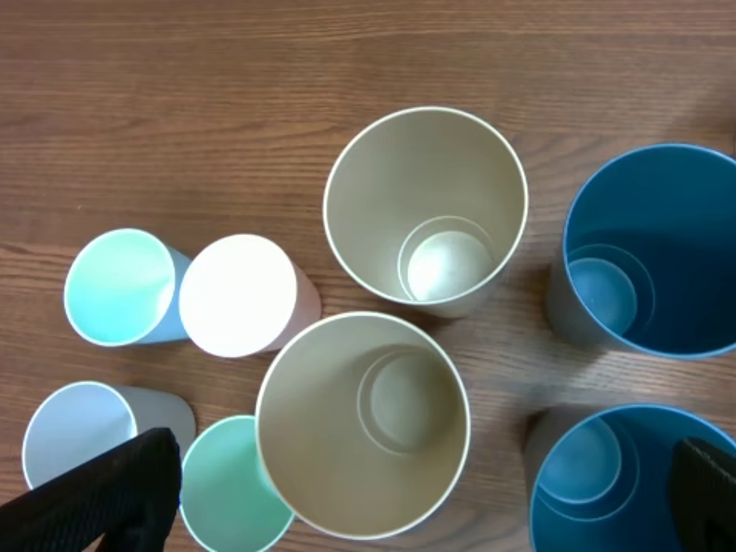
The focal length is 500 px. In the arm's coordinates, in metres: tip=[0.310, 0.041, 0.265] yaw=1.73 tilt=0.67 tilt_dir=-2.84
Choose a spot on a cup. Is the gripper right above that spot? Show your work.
Cup: at (428, 189)
Where the gripper would land: (465, 400)
Error right in the picture ~ -0.021 m
Error up in the picture ~ 0.130 m
Picture right, in the arm's axes = (cos(yaw), sin(yaw)) = (cos(1.73), sin(1.73)) = (-0.159, 0.987)
Picture up, in the arm's axes = (-sin(yaw), cos(yaw)) = (-0.987, -0.159)
Move = error right * picture right + error up * picture up = -0.021 * (-0.159, 0.987) + 0.130 * (-0.987, -0.159) = (-0.125, -0.041) m
Goal = tip + move = (0.310, 0.041) + (-0.125, -0.041) = (0.185, 0.000) m
Distance to move = sqrt((-0.125)**2 + (-0.041)**2) = 0.132 m
Lined up (within 0.02 m)? 0.132 >= 0.02, so no
